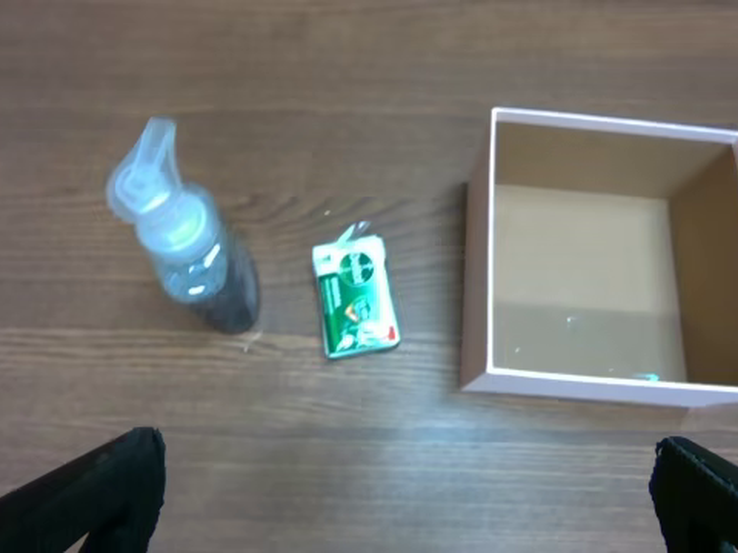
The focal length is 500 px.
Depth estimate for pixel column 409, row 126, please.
About 46.4 cm

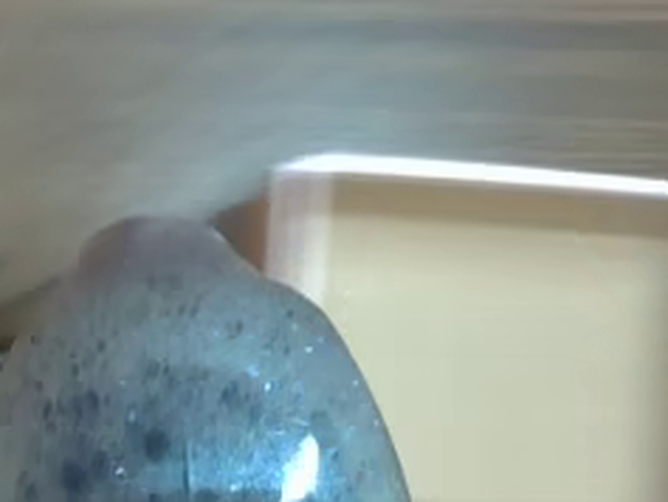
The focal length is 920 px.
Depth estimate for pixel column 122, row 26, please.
About 33.7 cm

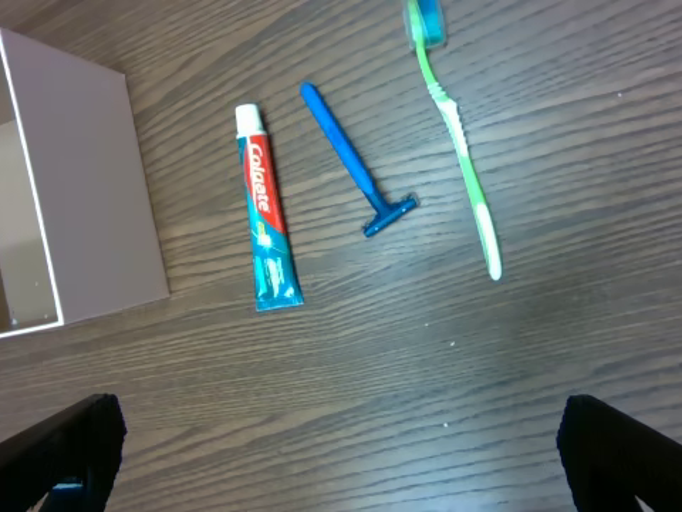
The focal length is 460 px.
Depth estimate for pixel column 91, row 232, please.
About 30.7 cm

